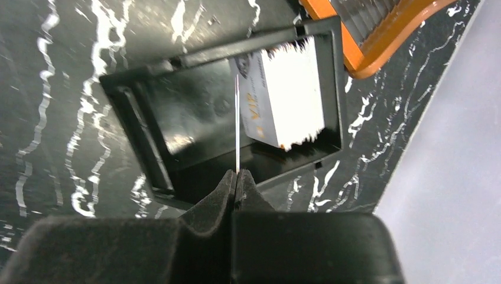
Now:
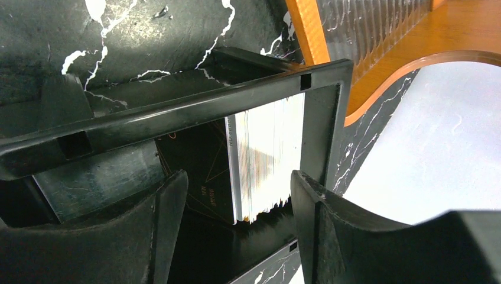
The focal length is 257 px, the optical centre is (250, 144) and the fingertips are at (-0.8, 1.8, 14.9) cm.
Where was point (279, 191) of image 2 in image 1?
[306, 127]
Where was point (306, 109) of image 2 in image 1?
[318, 58]
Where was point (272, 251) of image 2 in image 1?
[302, 164]
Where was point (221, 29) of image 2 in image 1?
[252, 21]
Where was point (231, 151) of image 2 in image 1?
[264, 84]
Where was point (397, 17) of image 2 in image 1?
out of view
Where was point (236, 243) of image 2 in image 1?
[278, 164]
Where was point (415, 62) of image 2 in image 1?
[430, 7]
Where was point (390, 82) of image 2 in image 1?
[407, 32]
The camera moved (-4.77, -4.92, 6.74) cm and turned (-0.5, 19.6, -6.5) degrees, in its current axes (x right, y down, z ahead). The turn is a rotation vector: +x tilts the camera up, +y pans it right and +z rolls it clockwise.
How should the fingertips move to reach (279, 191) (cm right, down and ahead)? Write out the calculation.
Same point in image 1: (306, 127)
Lens distortion: small
Without the rotation = (306, 127) rotated by (0.5, -19.6, 6.5) degrees = (219, 126)
Parallax in y = 126 - 191 = -65 px
Pixels from centre = 126 - 144 = -18 px
Depth = (focal length * move down - pixels from centre * move ahead) / parallax = (257 * (-4.92) - (-18) * 6.74) / (-65) = (-1264.44 - (-121.32)) / (-65) = -1143.12 / (-65) = 17.6 cm
Right of the camera = (x - centre x) * depth / focal length = (279 - 250) * 17.6 / 257 = 2.0 cm
Down from the camera = (y - centre y) * depth / focal length = (191 - 144) * 17.6 / 257 = 3.2 cm
From the fingertips = (right, down, depth) - fingertips = (2.0, 3.2, 17.6) - (-0.8, 1.8, 14.9) = (2.8, 1.4, 2.7) cm
Would the fingertips close on that exact spot? no
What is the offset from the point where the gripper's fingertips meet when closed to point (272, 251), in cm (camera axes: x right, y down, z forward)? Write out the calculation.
Same point in image 1: (302, 164)
Lens distortion: small
Without the rotation = (302, 164) rotated by (0.5, -19.6, 6.5) degrees = (211, 162)
Parallax in y = 162 - 251 = -89 px
Pixels from centre = 162 - 144 = 18 px
Depth = (focal length * move down - pixels from centre * move ahead) / parallax = (257 * (-4.92) - 18 * 6.74) / (-89) = (-1264.44 - 121.32) / (-89) = -1385.76 / (-89) = 15.6 cm
Right of the camera = (x - centre x) * depth / focal length = (272 - 250) * 15.6 / 257 = 1.3 cm
Down from the camera = (y - centre y) * depth / focal length = (251 - 144) * 15.6 / 257 = 6.5 cm
From the fingertips = (right, down, depth) - fingertips = (1.3, 6.5, 15.6) - (-0.8, 1.8, 14.9) = (2.1, 4.7, 0.7) cm
Would the fingertips close on that exact spot? no
